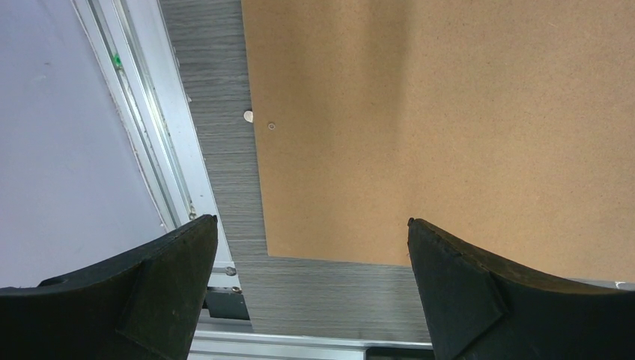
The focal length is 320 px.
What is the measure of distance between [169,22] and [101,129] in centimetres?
12.4

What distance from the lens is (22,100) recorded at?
196mm

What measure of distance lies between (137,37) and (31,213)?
0.130m

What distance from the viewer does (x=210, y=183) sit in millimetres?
269

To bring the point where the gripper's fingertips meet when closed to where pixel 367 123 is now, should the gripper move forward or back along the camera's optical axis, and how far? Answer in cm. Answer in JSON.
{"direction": "forward", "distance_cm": 5.6}

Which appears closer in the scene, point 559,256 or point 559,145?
point 559,145

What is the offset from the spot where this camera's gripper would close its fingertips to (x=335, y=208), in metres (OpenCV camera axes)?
(0.016, 0.002, 0.096)

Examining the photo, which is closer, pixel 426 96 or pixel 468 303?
pixel 468 303

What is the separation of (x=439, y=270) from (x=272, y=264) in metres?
0.200

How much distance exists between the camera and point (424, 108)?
0.646 ft

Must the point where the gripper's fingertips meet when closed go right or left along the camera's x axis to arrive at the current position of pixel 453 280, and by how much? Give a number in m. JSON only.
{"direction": "right", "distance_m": 0.044}

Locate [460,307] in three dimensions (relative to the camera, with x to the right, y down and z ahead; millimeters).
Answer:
(42, 37, 93)

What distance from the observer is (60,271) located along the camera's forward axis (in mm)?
220

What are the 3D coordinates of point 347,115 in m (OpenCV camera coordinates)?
(0.019, -0.042, 0.204)

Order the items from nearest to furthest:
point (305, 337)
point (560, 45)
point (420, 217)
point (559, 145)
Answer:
1. point (560, 45)
2. point (559, 145)
3. point (420, 217)
4. point (305, 337)

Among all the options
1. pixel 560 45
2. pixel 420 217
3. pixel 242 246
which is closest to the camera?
pixel 560 45

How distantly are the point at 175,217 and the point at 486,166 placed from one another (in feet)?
0.891

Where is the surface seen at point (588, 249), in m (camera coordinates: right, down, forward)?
(0.206, 0.051, 0.242)

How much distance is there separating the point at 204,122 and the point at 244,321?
0.807 feet

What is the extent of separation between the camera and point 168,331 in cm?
9.9

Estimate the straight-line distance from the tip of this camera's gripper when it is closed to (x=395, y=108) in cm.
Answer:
9.5

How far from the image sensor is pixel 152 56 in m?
0.214

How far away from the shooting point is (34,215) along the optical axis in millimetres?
203

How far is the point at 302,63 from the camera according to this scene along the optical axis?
190 millimetres

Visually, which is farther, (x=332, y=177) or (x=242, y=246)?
(x=242, y=246)

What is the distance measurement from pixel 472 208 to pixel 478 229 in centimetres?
2.1

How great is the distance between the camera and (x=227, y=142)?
0.736 ft
